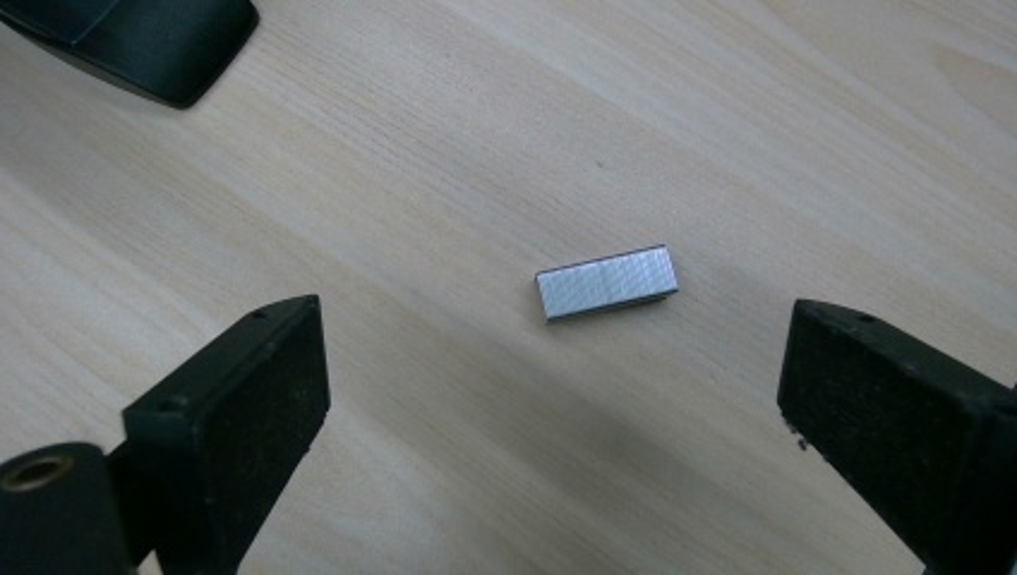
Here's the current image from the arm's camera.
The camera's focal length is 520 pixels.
Sliding the small silver staple block at x=622, y=281 straight sideways in the image until it meets the black stapler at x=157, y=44, which direction would it travel: left or right?
A. left
B. right
A
From which side should air be blown at the black stapler to move it away from the photo's middle, right or left?
A. right
B. left
A
Suppose the image is mirrored top-to-bottom; is the small silver staple block at x=622, y=281 then positioned lower in it than the black stapler?
A. yes
B. no
B
With a dark bar growing down from the image's top, would the black stapler stay uncovered longer than the small silver staple block at x=622, y=281?
A. no
B. yes
A
